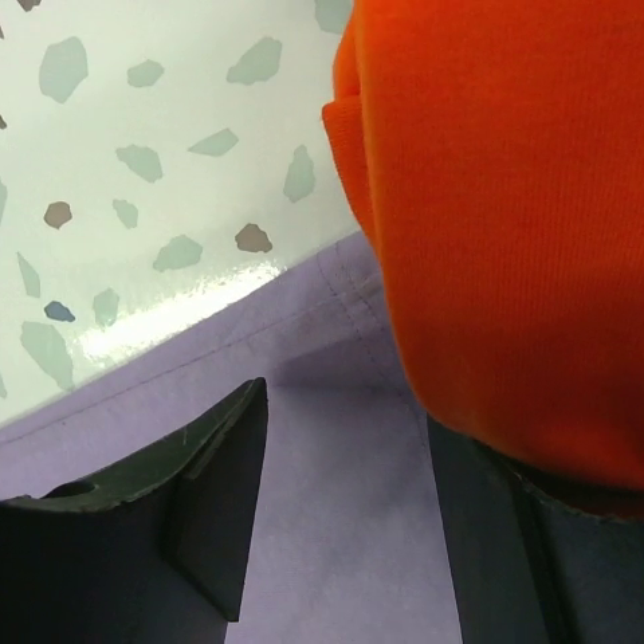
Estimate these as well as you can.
Is the lavender cloth @ 348,566 less than 3.5 cm from where the fingers end? Yes or no?
No
